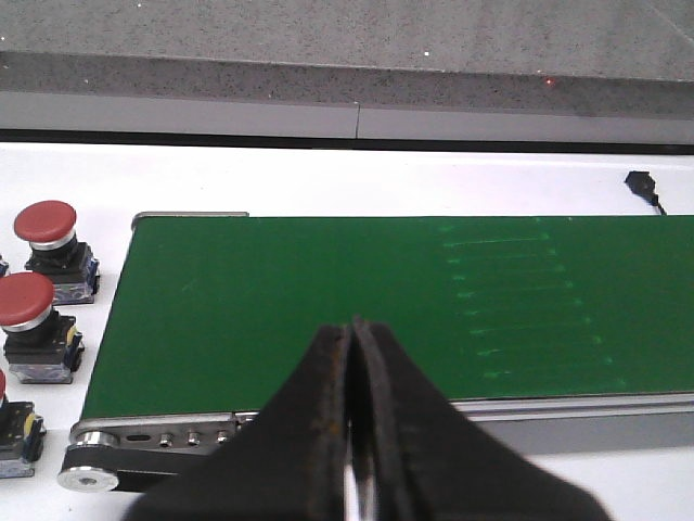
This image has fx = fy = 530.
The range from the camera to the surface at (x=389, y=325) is 31.6 centimeters.
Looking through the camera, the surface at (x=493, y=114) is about 55.8 centimeters away.
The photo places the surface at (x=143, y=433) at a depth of 27.1 centimeters.
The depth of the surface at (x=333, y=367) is 9.3 centimeters.
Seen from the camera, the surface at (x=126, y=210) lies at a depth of 47.5 centimeters.
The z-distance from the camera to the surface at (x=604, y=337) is 32.8 centimeters.
